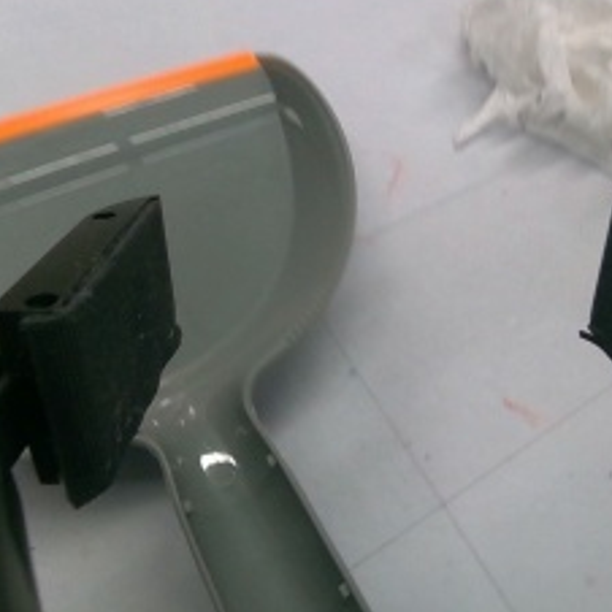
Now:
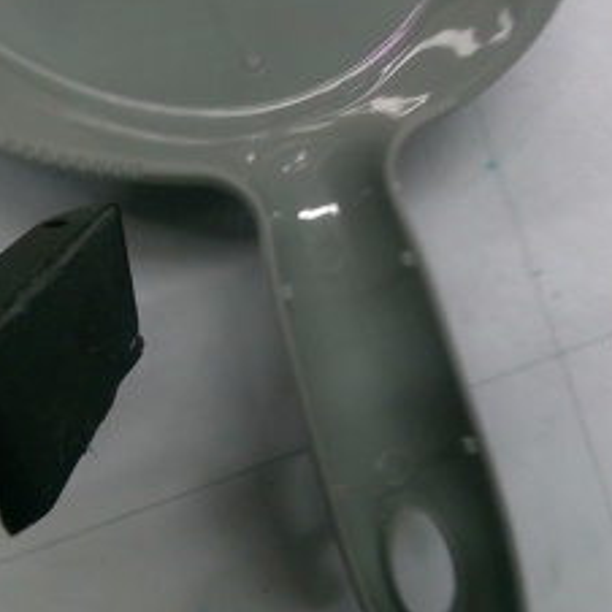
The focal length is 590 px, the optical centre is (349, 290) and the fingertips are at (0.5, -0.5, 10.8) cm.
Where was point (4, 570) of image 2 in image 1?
out of view
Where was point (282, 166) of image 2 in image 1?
[180, 421]
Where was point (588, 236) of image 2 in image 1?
[441, 406]
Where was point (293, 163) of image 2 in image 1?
[187, 417]
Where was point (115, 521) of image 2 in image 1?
out of view
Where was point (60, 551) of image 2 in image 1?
out of view
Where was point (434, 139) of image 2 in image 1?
[304, 364]
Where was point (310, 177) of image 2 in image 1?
[199, 422]
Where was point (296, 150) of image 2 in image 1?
[187, 406]
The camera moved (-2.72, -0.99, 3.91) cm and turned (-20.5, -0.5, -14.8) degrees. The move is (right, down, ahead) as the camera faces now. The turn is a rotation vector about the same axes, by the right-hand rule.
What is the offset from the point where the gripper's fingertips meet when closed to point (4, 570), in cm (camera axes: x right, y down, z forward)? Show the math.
Same point in image 1: out of view, so can't triangulate
Depth by eye ≈ 11.5 cm
Right of the camera = (x - centre x) × depth / focal length = (4 - 349) × 11.5 / 590 = -6.7 cm
Down from the camera = (y - centre y) × depth / focal length = (570 - 290) × 11.5 / 590 = 5.5 cm
From the fingertips = (right, down, depth) - fingertips = (-6.7, 5.5, 11.5) - (0.5, -0.5, 10.8) = (-7.2, 6.0, 0.7) cm
Between the fingers? no
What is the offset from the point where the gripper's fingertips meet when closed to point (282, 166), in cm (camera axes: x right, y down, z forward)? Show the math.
Same point in image 1: (180, 421)
Lens distortion: small
Corrected for the turn = (180, 421) rotated by (20.5, 0.5, 14.8) degrees = (185, 163)
Disparity in x = 185 - 282 = -97 px
Pixels from centre = 185 - 349 = -164 px
Depth = (focal length × move right - pixels from centre × move ahead) / disparity = (590 × (-2.72) - (-164) × 3.91) / (-97) = (-1604.8 - (-641.24)) / (-97) = -963.56 / (-97) = 9.9 cm
Right of the camera = (x - centre x) × depth / focal length = (282 - 349) × 9.9 / 590 = -1.1 cm
Down from the camera = (y - centre y) × depth / focal length = (166 - 290) × 9.9 / 590 = -2.1 cm
From the fingertips = (right, down, depth) - fingertips = (-1.1, -2.1, 9.9) - (0.5, -0.5, 10.8) = (-1.6, -1.6, -0.9) cm
Between the fingers? no
